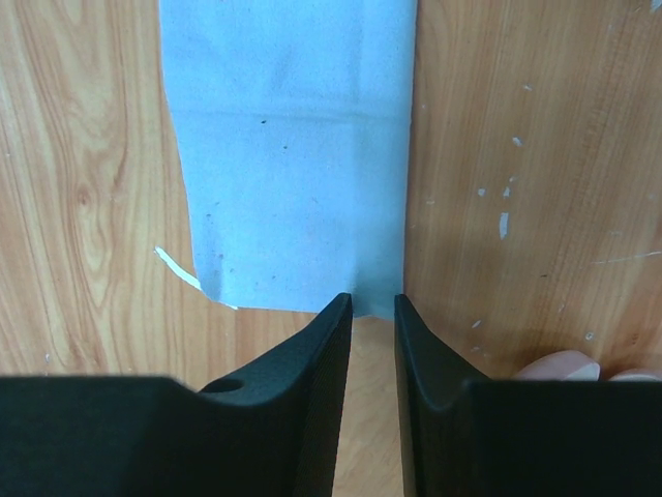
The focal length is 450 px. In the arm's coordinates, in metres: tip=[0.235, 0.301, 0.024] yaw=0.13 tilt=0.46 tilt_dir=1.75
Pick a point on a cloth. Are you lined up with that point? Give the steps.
Cloth: pixel (286, 155)
Where the gripper would land: (372, 297)
Offset right in the image: about -0.026 m
Offset up in the image: about 0.050 m
Image right, in the arm's axes = (cos(yaw), sin(yaw)) = (cos(0.13), sin(0.13)) = (0.992, 0.130)
Image up, in the arm's axes = (-sin(yaw), cos(yaw)) = (-0.130, 0.992)
Move = offset right * image right + offset up * image up = -0.026 * (0.992, 0.130) + 0.050 * (-0.130, 0.992) = (-0.032, 0.046) m
Target = tip + move = (0.235, 0.301) + (-0.032, 0.046) = (0.203, 0.347) m
Length of the move = sqrt((-0.032)^2 + 0.046^2) = 0.056 m
Lined up (within 0.02 m)? 0.056 >= 0.02, so no
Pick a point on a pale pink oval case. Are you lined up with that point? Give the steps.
Pale pink oval case: pixel (575, 364)
Where the gripper would land: (372, 297)
Offset right in the image: about 0.067 m
Offset up in the image: about -0.017 m
Image right, in the arm's axes = (cos(yaw), sin(yaw)) = (cos(0.13), sin(0.13)) = (0.992, 0.130)
Image up, in the arm's axes = (-sin(yaw), cos(yaw)) = (-0.130, 0.992)
Move = offset right * image right + offset up * image up = 0.067 * (0.992, 0.130) + (-0.017) * (-0.130, 0.992) = (0.069, -0.008) m
Target = tip + move = (0.235, 0.301) + (0.069, -0.008) = (0.304, 0.293) m
Length of the move = sqrt(0.069^2 + (-0.008)^2) = 0.069 m
Lined up (within 0.02 m)? 0.069 >= 0.02, so no
